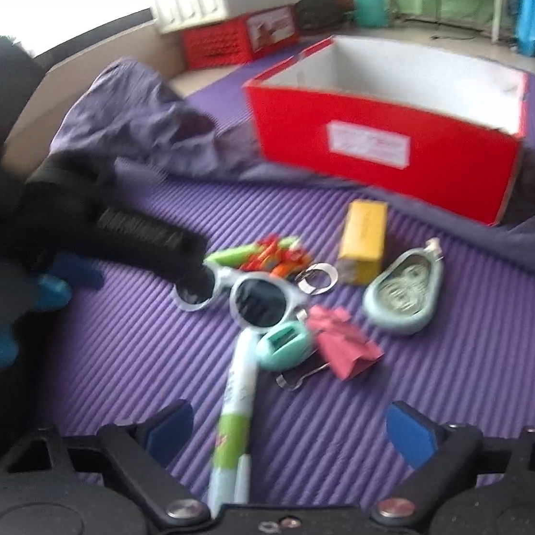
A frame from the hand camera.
The true length of the pink binder clip at x=343, y=349, not its pixel size, is 6 centimetres.
Relative to the camera, the marker at x=237, y=402 sits at a depth of 22 centimetres.
Relative to the camera, the pink binder clip at x=343, y=349 sits at a depth of 23 centimetres.
Going straight from the mint clip at x=285, y=347 to the pink binder clip at x=343, y=349 covers 4 centimetres.
The distance between the lens and the mint clip at x=285, y=347 is 24 centimetres.
